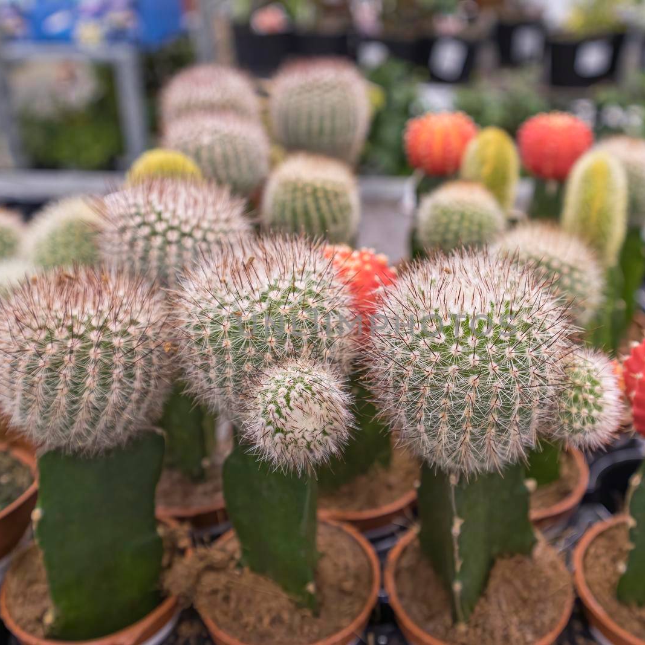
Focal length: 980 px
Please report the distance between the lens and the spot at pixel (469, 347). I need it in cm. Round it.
about 26 cm
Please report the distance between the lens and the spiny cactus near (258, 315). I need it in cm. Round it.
about 27 cm
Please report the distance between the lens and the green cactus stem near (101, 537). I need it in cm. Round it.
about 31 cm
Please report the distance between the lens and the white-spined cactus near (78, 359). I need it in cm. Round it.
about 28 cm
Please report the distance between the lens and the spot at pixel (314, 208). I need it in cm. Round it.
about 38 cm
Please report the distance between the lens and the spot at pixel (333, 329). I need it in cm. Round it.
about 28 cm
